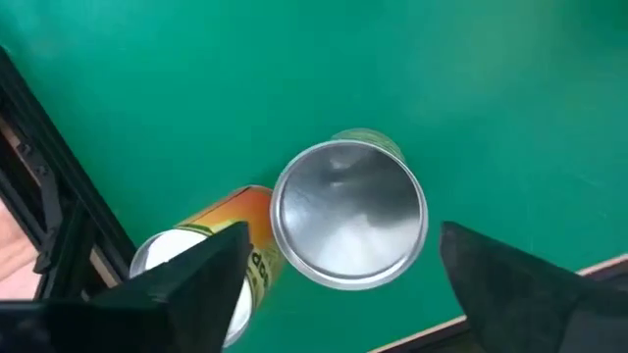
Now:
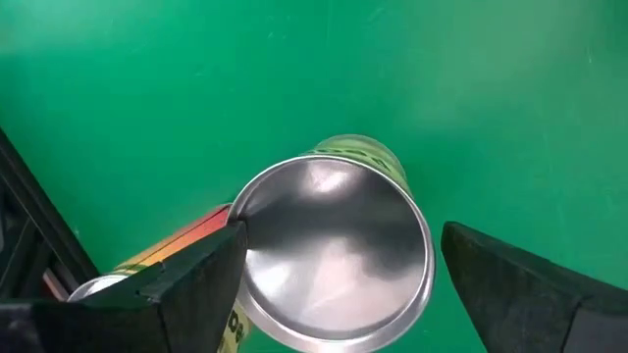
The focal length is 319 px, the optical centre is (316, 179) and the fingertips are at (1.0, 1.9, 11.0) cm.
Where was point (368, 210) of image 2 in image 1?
[379, 181]
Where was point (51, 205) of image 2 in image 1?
[94, 189]
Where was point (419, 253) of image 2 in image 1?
[415, 209]
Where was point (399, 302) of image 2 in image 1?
[401, 249]
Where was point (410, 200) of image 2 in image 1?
[411, 174]
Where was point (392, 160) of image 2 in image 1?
[397, 148]
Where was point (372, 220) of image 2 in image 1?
[382, 188]
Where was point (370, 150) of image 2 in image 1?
[380, 139]
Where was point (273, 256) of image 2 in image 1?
[305, 217]
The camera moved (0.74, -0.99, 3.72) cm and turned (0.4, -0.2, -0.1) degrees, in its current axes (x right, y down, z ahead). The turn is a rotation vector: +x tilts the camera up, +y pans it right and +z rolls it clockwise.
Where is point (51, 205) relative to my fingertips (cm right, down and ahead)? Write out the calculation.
In image 1: (94, 189)
Lens distortion: small
With the camera's turn undone = (94, 189) rotated by (-0.4, 0.2, 0.1) degrees = (96, 191)
Parallax in x = 96 - 51 = 45 px
Pixels from centre = 96 - 316 = -220 px
Depth = (focal length * move right - pixels from centre * move ahead) / parallax = (319 * 0.74 - (-220) * 3.72) / 45 = (236.06 - (-818.4)) / 45 = 1054.46 / 45 = 23.4 cm
Right of the camera: about -19.8 cm
Down from the camera: about 1.9 cm
Offset = (right, down, depth) - fingertips = (-19.8, 1.9, 23.4) - (1.0, 1.9, 11.0) = (-20.8, 0.0, 12.4) cm
Is that point where the fingertips would close? no
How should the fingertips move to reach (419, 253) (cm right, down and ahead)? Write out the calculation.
In image 1: (415, 209)
Lens distortion: small
With the camera's turn undone = (415, 209) rotated by (-0.4, 0.2, 0.1) degrees = (416, 211)
Parallax in y = 211 - 253 = -42 px
Pixels from centre = 211 - 179 = 32 px
Depth = (focal length * move down - pixels from centre * move ahead) / parallax = (319 * (-0.99) - 32 * 3.72) / (-42) = (-315.81 - 119.04) / (-42) = -434.85 / (-42) = 10.4 cm
Right of the camera = (x - centre x) * depth / focal length = (419 - 316) * 10.4 / 319 = 3.4 cm
Down from the camera = (y - centre y) * depth / focal length = (253 - 179) * 10.4 / 319 = 2.4 cm
Offset = (right, down, depth) - fingertips = (3.4, 2.4, 10.4) - (1.0, 1.9, 11.0) = (2.4, 0.5, -0.6) cm
Is that point where the fingertips would close? maybe
